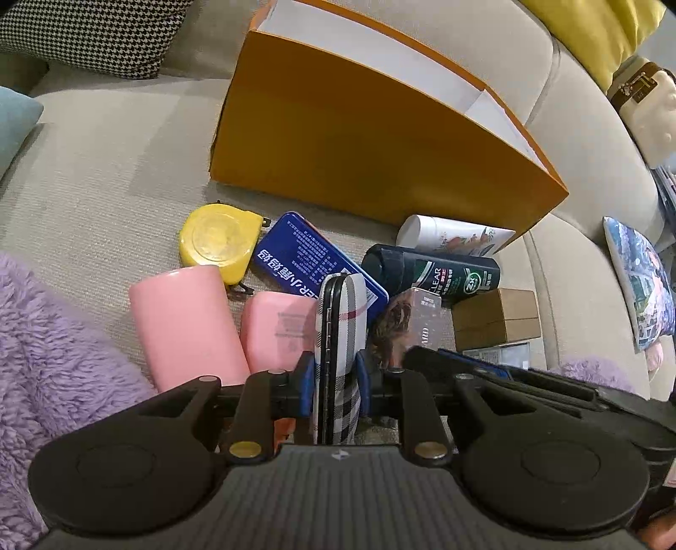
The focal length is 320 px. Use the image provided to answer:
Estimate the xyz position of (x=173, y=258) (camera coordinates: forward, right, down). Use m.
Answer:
(0.183, -0.105, -0.014)

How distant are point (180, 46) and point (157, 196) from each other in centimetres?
21.3

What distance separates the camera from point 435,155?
0.195m

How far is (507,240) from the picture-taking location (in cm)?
28.5

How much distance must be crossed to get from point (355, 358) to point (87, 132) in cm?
27.3

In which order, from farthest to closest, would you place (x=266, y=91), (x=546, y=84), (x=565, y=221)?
(x=565, y=221), (x=546, y=84), (x=266, y=91)

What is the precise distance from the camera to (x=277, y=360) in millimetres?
157

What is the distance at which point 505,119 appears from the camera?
306 mm

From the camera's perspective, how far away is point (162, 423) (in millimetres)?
63

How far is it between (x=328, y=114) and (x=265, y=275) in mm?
109

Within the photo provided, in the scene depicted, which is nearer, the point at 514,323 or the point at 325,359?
the point at 325,359

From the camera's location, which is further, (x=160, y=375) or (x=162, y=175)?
(x=162, y=175)

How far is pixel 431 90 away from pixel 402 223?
8.39 inches

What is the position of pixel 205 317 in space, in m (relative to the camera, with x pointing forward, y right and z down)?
(0.137, -0.061, 0.016)

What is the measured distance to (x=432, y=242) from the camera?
0.813ft

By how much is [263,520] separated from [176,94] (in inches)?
12.97

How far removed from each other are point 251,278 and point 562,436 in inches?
7.38

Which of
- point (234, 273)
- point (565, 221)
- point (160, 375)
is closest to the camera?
point (160, 375)

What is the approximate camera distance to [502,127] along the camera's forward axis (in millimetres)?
310

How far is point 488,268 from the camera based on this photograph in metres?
0.265

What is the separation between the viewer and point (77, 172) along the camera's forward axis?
0.555 feet

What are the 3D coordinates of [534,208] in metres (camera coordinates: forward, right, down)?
(0.244, 0.177, -0.066)

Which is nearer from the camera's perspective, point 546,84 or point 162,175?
point 162,175
